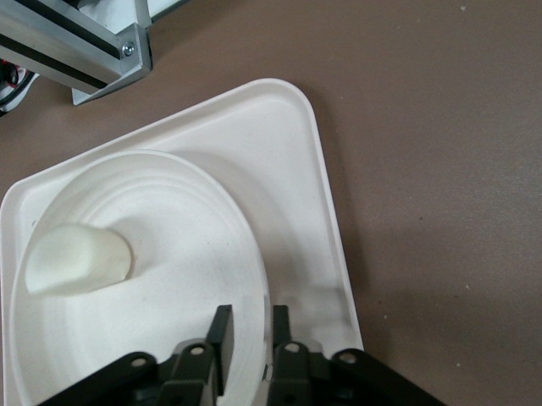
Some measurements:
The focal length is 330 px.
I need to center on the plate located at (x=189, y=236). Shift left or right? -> Left
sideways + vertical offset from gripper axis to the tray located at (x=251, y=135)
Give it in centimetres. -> Left 0.3 centimetres, up 9.7 centimetres
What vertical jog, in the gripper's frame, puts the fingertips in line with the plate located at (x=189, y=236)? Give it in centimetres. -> Up 3.4 centimetres
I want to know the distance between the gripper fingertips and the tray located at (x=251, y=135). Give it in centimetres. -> Around 11.2 centimetres
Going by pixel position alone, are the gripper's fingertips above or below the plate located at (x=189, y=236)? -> Below
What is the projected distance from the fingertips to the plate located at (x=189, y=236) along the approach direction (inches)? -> Around 2.0 inches
